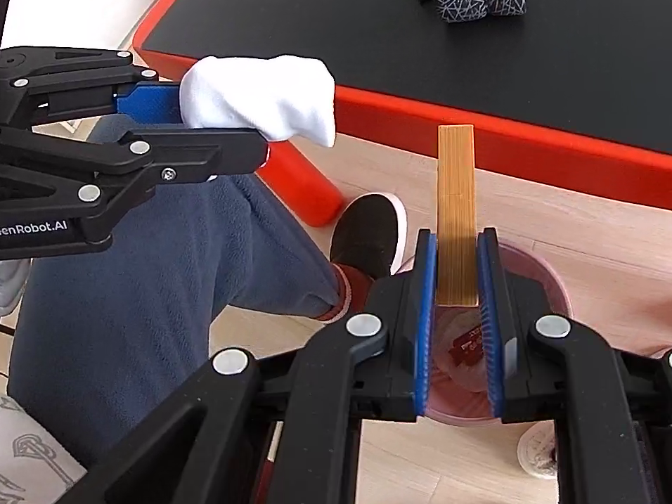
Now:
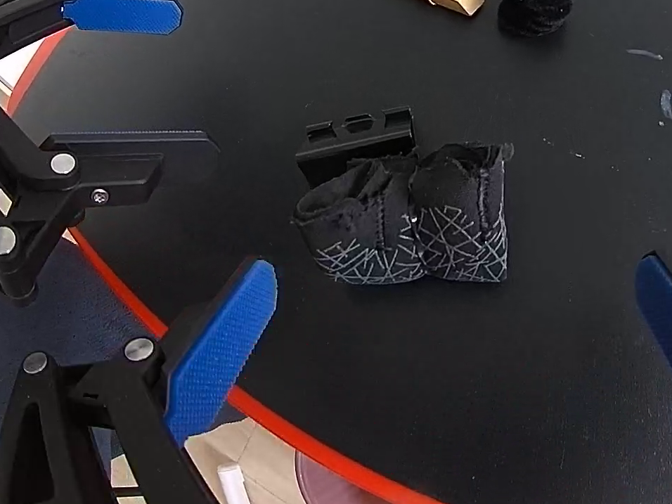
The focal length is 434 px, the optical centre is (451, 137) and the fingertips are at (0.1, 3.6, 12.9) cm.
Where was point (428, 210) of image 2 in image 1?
out of view
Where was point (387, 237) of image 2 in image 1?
out of view
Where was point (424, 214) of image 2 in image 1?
out of view
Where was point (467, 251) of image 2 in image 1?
out of view
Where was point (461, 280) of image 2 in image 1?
[503, 12]
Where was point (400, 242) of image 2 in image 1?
out of view
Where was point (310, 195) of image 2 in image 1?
out of view
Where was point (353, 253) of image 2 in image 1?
out of view
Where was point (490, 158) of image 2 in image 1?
out of view
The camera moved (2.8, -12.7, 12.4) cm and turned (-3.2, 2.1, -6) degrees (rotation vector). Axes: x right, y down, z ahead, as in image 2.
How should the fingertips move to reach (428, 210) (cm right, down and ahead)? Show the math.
Match in image 1: out of view, so can't triangulate
Depth ~ 11.2 cm
Right of the camera = (x - centre x) * depth / focal length = (428 - 451) * 11.2 / 434 = -0.6 cm
Down from the camera = (y - centre y) * depth / focal length = (210 - 137) * 11.2 / 434 = 1.9 cm
Offset = (right, down, depth) - fingertips = (-0.6, 1.9, 11.2) - (0.1, 3.6, 12.9) = (-0.7, -1.7, -1.7) cm
Is that point where the fingertips would close? no
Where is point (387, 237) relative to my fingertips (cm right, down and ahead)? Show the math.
Match in image 1: out of view, so can't triangulate
Depth ~ 11.3 cm
Right of the camera = (x - centre x) * depth / focal length = (387 - 451) * 11.3 / 434 = -1.7 cm
Down from the camera = (y - centre y) * depth / focal length = (237 - 137) * 11.3 / 434 = 2.6 cm
Offset = (right, down, depth) - fingertips = (-1.7, 2.6, 11.3) - (0.1, 3.6, 12.9) = (-1.8, -1.0, -1.6) cm
Is that point where the fingertips would close? maybe
